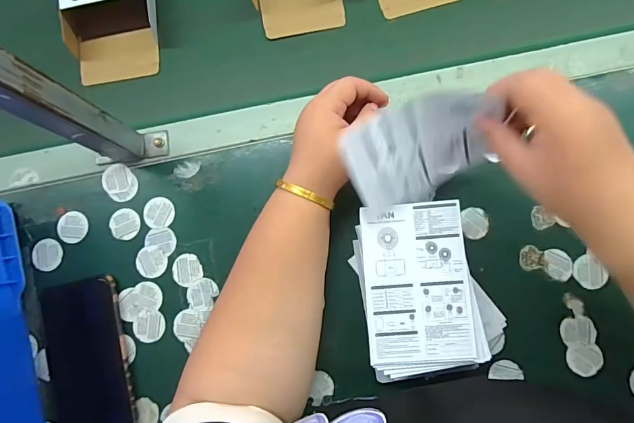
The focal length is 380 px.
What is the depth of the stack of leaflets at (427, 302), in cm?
36.9
